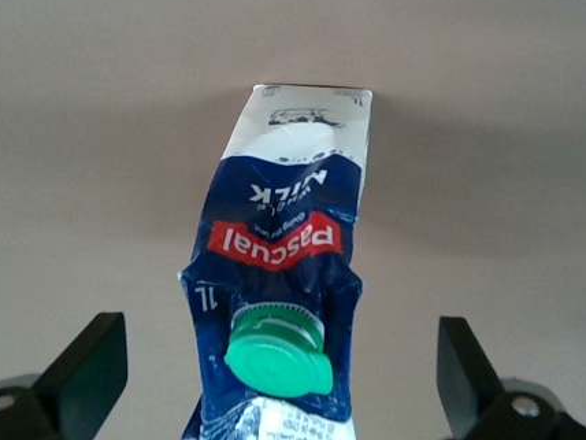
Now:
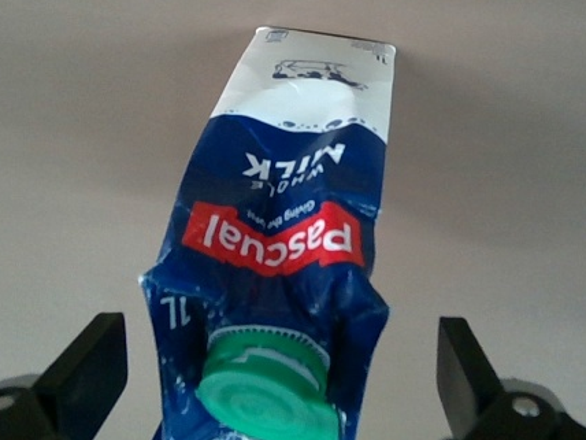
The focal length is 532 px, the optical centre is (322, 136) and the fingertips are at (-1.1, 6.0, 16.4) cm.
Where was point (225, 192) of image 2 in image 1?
[236, 213]
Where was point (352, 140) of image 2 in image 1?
[333, 166]
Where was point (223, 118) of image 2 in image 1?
[231, 159]
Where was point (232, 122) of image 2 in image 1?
[238, 162]
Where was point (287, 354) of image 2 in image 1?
[290, 321]
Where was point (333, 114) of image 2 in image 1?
[318, 148]
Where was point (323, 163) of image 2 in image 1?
[311, 185]
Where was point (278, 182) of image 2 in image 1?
[277, 204]
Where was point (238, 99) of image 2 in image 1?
[242, 143]
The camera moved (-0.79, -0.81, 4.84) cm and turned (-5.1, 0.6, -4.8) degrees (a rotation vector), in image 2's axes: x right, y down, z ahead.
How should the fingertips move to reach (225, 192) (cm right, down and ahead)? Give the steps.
Same point in image 1: (236, 213)
Lens distortion: small
Without the rotation = (236, 213) rotated by (5.1, -0.6, 4.8) degrees = (227, 158)
Shift in y = 158 − 192 = -34 px
Pixels from centre = 158 − 136 = 22 px
Depth = (focal length × move down − pixels from centre × move ahead) ÷ shift = (532 × (-0.81) − 22 × 4.84) ÷ (-34) = (-430.92 − 106.48) ÷ (-34) = -537.4 ÷ (-34) = 15.8 cm
Right of the camera = (x − centre x) × depth ÷ focal length = (225 − 322) × 15.8 ÷ 532 = -2.9 cm
Down from the camera = (y − centre y) × depth ÷ focal length = (192 − 136) × 15.8 ÷ 532 = 1.7 cm
Offset = (right, down, depth) − fingertips = (-2.9, 1.7, 15.8) − (-1.1, 6.0, 16.4) = (-1.8, -4.3, -0.6) cm
Between the fingers? no
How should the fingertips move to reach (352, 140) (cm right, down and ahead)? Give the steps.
Same point in image 1: (333, 166)
Lens distortion: small
Without the rotation = (333, 166) rotated by (5.1, -0.6, 4.8) degrees = (327, 119)
Shift in x = 327 − 352 = -25 px
Pixels from centre = 327 − 322 = 5 px
Depth = (focal length × move right − pixels from centre × move ahead) ÷ shift = (532 × (-0.79) − 5 × 4.84) ÷ (-25) = (-420.28 − 24.2) ÷ (-25) = -444.48 ÷ (-25) = 17.8 cm
Right of the camera = (x − centre x) × depth ÷ focal length = (352 − 322) × 17.8 ÷ 532 = 1.0 cm
Down from the camera = (y − centre y) × depth ÷ focal length = (140 − 136) × 17.8 ÷ 532 = 0.1 cm
Offset = (right, down, depth) − fingertips = (1.0, 0.1, 17.8) − (-1.1, 6.0, 16.4) = (2.1, -5.9, 1.4) cm
Between the fingers? no
